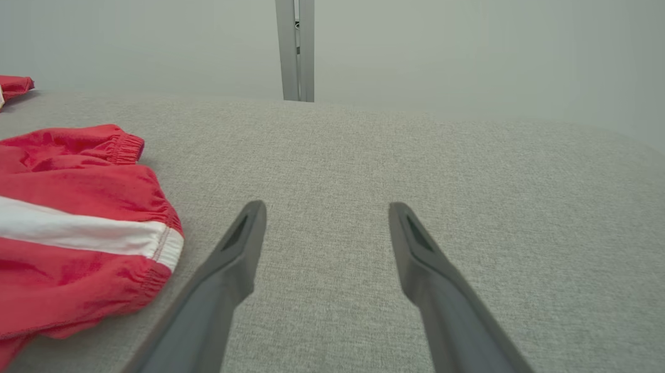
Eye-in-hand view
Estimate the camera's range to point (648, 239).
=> About 0.235 m.
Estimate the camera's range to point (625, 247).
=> About 0.228 m.
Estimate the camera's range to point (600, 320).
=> About 0.181 m.
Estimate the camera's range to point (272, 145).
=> About 0.311 m.
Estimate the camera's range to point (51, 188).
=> About 0.166 m.
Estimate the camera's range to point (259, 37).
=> About 0.661 m.
